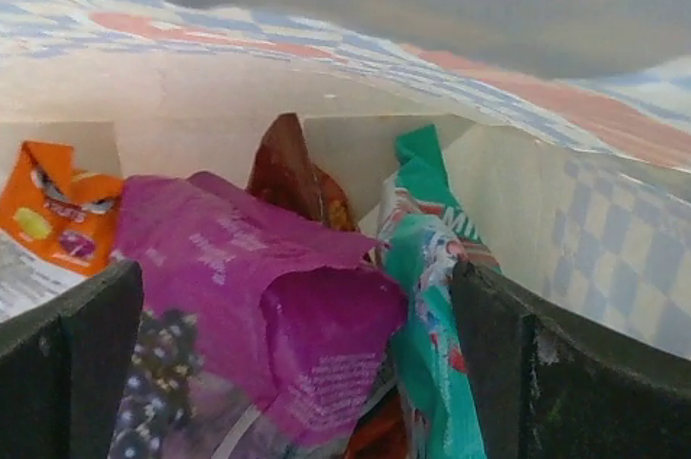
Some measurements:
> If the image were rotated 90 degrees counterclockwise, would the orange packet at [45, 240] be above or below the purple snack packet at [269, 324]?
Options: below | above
below
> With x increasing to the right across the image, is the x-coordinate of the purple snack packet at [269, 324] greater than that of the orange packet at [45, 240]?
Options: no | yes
yes
